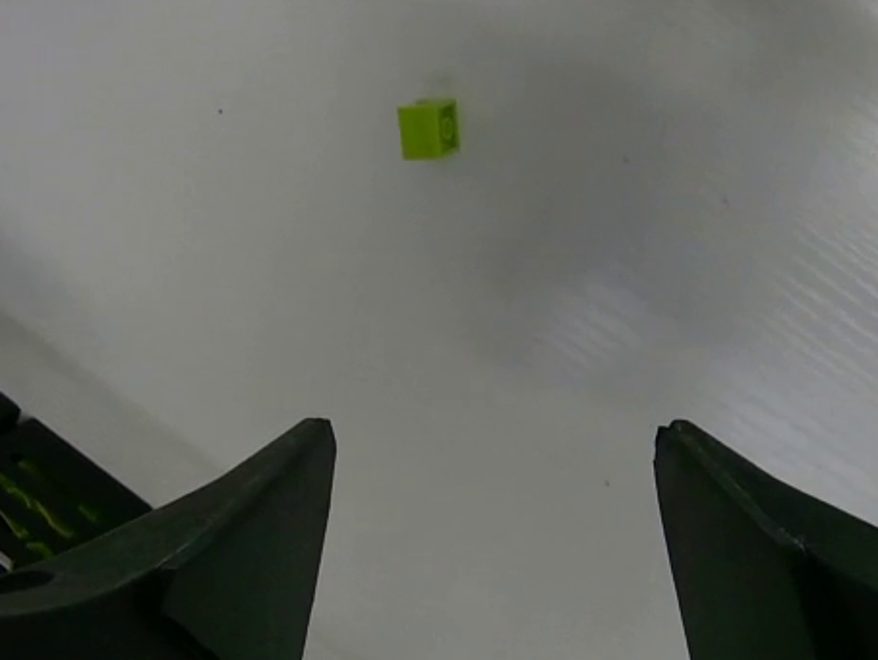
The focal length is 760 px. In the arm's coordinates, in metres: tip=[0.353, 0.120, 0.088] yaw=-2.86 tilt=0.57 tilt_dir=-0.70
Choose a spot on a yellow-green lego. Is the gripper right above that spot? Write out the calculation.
Yellow-green lego: pixel (426, 122)
Where the gripper would land: (606, 273)
Error right in the image ≈ -0.053 m
Error up in the image ≈ 0.046 m
Image right, in the arm's axes = (cos(yaw), sin(yaw)) = (cos(-2.86), sin(-2.86)) = (-0.961, -0.278)
Image up, in the arm's axes = (-sin(yaw), cos(yaw)) = (0.278, -0.961)
Move = error right × image right + error up × image up = -0.053 × (-0.961, -0.278) + 0.046 × (0.278, -0.961) = (0.064, -0.029) m
Target = tip + move = (0.353, 0.120) + (0.064, -0.029) = (0.417, 0.091) m
Length of the move = √(0.064² + (-0.029)²) = 0.070 m
Lined up (within 0.02 m)? 0.070 ≥ 0.02, so no
